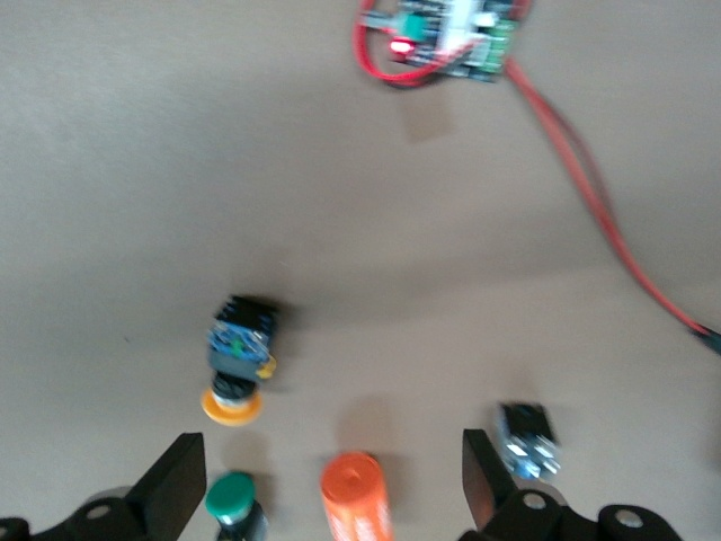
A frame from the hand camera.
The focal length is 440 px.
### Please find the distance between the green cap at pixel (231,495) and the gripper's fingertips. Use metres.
Around 0.232m to the green cap at pixel (231,495).

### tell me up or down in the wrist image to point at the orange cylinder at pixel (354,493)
Nudge it down.

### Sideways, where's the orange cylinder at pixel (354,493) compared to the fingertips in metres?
0.003m to the right to line up with the orange cylinder at pixel (354,493).

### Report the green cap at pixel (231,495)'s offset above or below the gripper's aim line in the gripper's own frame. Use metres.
In the tool frame, the vertical correction needed to align with the green cap at pixel (231,495) is 0.128m down.

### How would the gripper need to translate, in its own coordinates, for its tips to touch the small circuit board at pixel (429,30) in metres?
Approximately 0.039m to the right, 0.166m up and 0.039m forward.

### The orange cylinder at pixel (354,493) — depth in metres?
I'd estimate 0.305m.

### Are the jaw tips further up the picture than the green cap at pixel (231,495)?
Yes.

